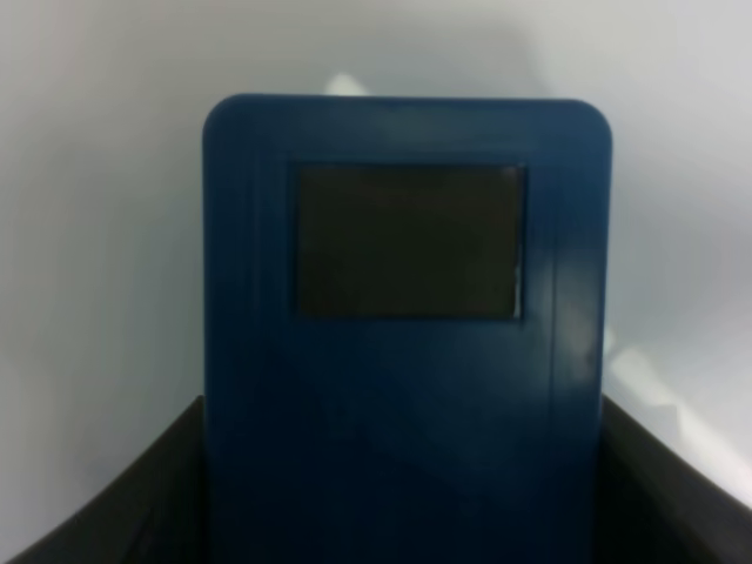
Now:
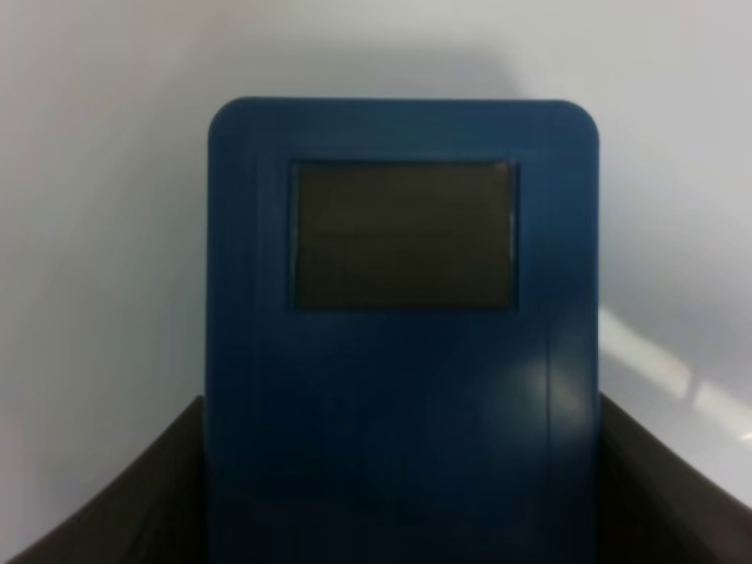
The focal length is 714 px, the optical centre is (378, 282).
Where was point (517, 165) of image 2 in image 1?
moved
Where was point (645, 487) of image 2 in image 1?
on the gripper
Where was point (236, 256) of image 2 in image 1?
moved
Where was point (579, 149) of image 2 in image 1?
moved
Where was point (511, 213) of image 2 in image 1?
moved
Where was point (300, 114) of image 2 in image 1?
moved
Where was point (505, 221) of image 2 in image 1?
moved
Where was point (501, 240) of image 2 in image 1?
moved
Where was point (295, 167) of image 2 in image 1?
moved
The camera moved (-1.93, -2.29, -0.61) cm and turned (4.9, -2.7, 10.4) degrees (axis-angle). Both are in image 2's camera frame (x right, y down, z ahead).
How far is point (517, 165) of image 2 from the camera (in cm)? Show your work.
Same point in image 1: it moved, so can't triangulate
Depth by eye: about 10.0 cm
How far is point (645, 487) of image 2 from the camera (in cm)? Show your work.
Same point in image 1: it moves with the camera, so can't triangulate
Depth by eye: about 10.1 cm
